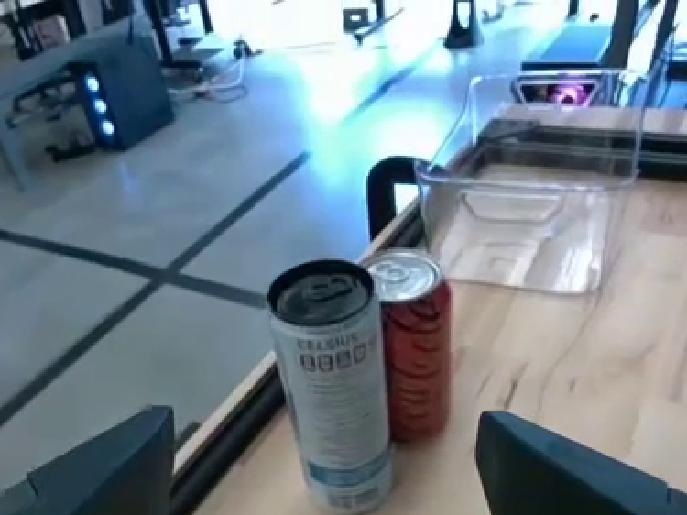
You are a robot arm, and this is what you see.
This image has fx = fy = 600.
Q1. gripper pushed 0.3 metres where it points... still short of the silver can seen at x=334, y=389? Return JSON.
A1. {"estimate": false}

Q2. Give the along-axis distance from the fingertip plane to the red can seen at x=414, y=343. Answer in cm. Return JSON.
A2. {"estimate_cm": 23.1}

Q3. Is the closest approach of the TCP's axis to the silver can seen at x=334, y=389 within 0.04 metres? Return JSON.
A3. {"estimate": false}

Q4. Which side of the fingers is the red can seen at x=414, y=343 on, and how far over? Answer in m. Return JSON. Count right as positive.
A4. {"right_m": 0.071}

